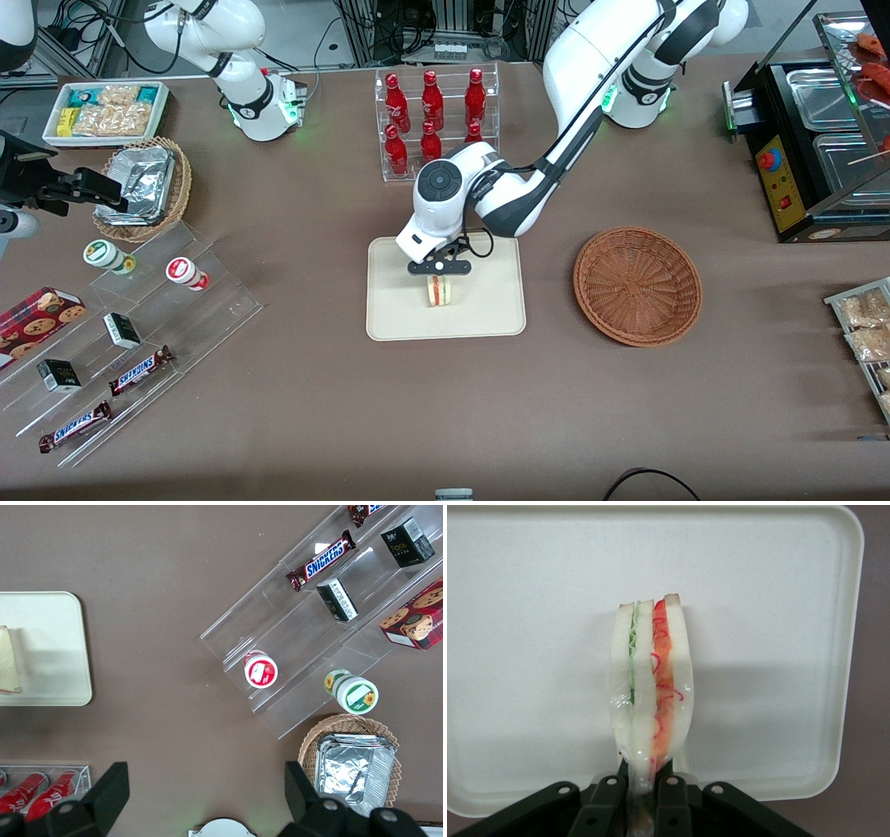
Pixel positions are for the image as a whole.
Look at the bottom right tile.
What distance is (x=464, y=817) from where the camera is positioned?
26.0 centimetres

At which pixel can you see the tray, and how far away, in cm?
(852, 643), 24.6 cm

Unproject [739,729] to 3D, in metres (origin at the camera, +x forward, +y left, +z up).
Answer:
(0.257, -0.067, -0.053)

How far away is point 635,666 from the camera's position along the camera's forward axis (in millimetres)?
140

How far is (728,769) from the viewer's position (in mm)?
264

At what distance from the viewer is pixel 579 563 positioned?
0.22m

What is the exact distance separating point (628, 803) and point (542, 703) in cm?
15.5

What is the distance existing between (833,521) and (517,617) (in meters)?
0.28

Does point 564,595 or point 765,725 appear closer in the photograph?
point 564,595

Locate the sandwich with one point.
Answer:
[651, 691]

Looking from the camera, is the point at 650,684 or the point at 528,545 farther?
the point at 528,545

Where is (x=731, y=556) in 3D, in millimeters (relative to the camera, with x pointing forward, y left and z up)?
(226, -52, 100)

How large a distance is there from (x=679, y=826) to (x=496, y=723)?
0.741ft

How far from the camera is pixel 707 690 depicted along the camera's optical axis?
248 millimetres

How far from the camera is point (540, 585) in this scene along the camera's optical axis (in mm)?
222

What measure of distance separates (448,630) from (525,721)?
0.10 m

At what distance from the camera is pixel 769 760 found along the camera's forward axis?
265 millimetres

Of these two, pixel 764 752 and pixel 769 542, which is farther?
pixel 764 752

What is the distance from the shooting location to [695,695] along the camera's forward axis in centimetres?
24.8
